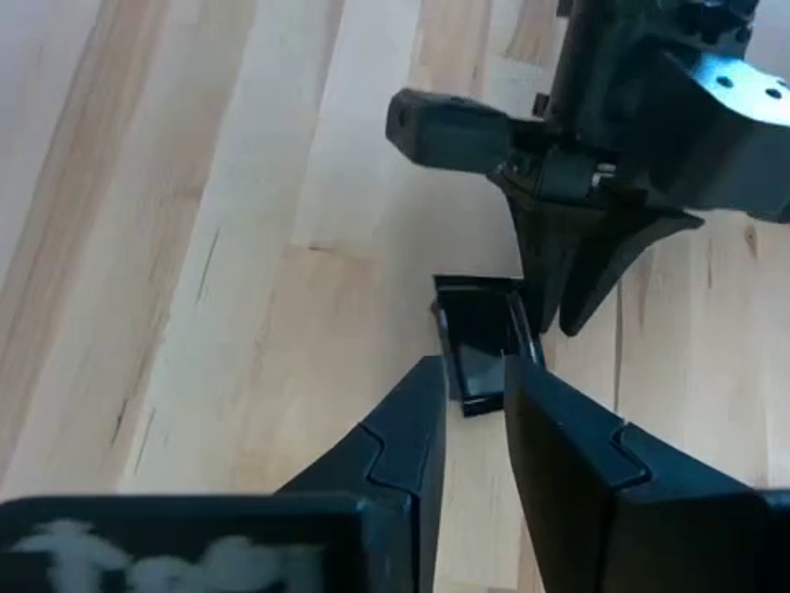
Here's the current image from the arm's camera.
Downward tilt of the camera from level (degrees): 73
